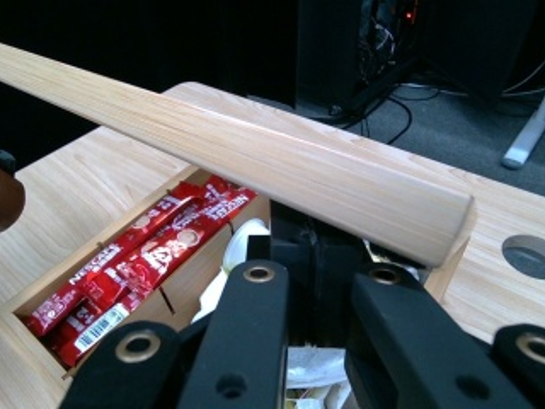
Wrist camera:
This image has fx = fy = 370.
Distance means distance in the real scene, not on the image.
distance from the spot at (443, 161) to the spot at (373, 305) is roughly 1497 mm
distance from the spot at (334, 392) to the spot at (314, 389) is roughly 14 mm
distance from the spot at (89, 179) to the spot at (50, 176) is roughly 59 mm
Seen from the camera, the spot at (334, 392) lies at a depth of 200 mm.
The distance from the camera to the spot at (50, 176) is 467 mm.
